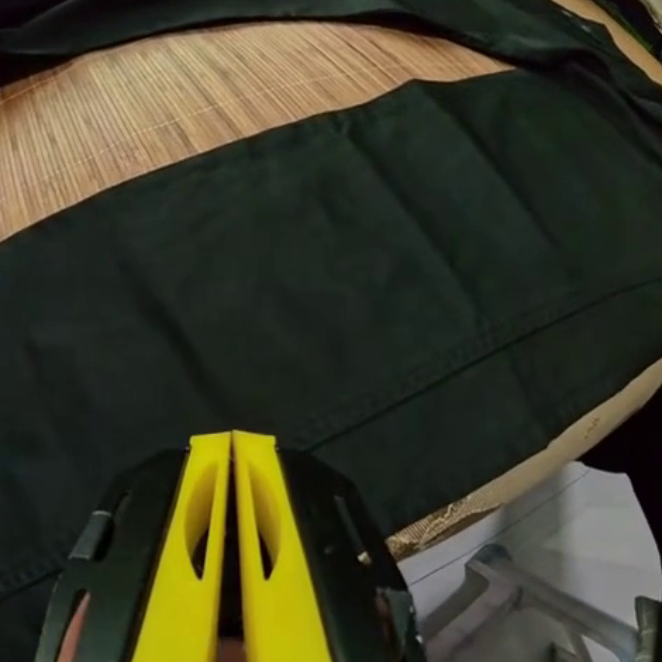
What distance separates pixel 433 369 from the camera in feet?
0.616

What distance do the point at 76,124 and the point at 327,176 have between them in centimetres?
17.2

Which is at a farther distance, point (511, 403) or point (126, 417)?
point (511, 403)

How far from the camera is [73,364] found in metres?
0.156

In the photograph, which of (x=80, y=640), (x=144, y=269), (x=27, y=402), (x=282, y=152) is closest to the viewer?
(x=80, y=640)

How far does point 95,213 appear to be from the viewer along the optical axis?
0.628 ft

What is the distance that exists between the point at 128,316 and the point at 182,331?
0.027m

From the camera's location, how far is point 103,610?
5.0cm

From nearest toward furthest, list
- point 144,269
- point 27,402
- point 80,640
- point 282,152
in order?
point 80,640 → point 27,402 → point 144,269 → point 282,152

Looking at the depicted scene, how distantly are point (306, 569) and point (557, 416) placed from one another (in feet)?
0.581

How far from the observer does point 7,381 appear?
146 millimetres

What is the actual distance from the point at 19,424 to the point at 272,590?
5.92 inches

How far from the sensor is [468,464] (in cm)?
17.9

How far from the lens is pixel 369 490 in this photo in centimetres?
16.3

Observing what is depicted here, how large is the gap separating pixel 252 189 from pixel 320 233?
0.145 feet

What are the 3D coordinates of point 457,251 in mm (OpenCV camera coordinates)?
(68, -44, 216)

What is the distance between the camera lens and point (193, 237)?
19.3 cm

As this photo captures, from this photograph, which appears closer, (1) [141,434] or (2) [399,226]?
(1) [141,434]

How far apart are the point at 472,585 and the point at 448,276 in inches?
25.79

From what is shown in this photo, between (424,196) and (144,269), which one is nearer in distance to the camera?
(144,269)

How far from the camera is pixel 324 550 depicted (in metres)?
0.076

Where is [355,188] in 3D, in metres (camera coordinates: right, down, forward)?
(0.016, -0.079, 0.221)

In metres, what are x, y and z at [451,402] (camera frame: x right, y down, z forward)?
(0.057, 0.030, 0.185)
